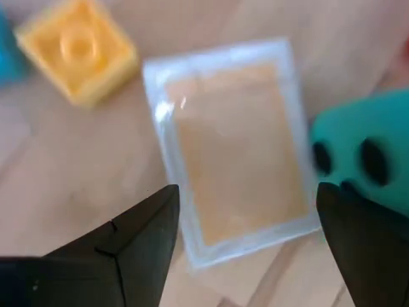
Question: Tell me how to nudge the arm so it's aiming right at the yellow brick at (77, 47). Give it in cm. Roughly is fine.
Answer: 7 to the left, then 6 up

Question: Straight-line distance, gripper fingertips to the pale orange card at (234, 153), in cm? Roughly is fine.
Answer: 4

